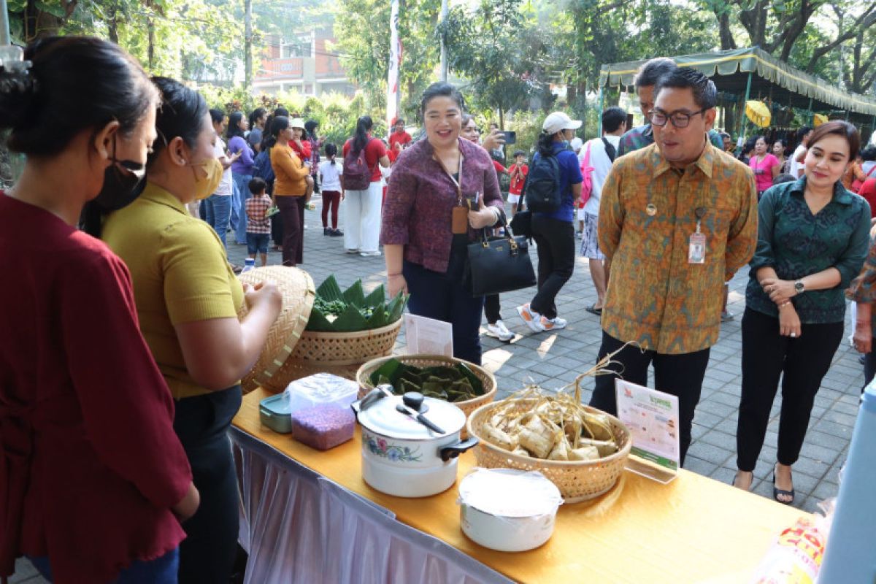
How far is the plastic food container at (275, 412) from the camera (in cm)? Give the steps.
Opposite edges: (282, 392), (281, 434)
Actual span ≈ 11.8 cm
Span in the image = √((282 − 281)² + (434 − 392)²) = 42 px
Focal length ≈ 630 px
Depth = focal length × actual span ÷ span in the image = 630 × 11.8 ÷ 42 = 177.0 cm
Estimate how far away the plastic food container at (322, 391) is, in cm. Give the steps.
Opposite edges: (285, 391), (359, 388)
Actual span ≈ 20.9 cm
Span in the image = √((359 − 285)² + (391 − 388)²) = 74 px
Depth = focal length × actual span ÷ span in the image = 630 × 20.9 ÷ 74 = 177.9 cm
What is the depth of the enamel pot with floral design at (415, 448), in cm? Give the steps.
Opposite edges: (361, 440), (478, 440)
Actual span ≈ 26.2 cm
Span in the image = 478 − 361 = 117 px
Depth = focal length × actual span ÷ span in the image = 630 × 26.2 ÷ 117 = 141.1 cm
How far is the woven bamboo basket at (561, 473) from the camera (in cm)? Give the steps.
Opposite edges: (467, 430), (629, 442)
Actual span ≈ 36.7 cm
Span in the image = √((629 − 467)² + (442 − 430)²) = 162 px
Depth = focal length × actual span ÷ span in the image = 630 × 36.7 ÷ 162 = 142.7 cm
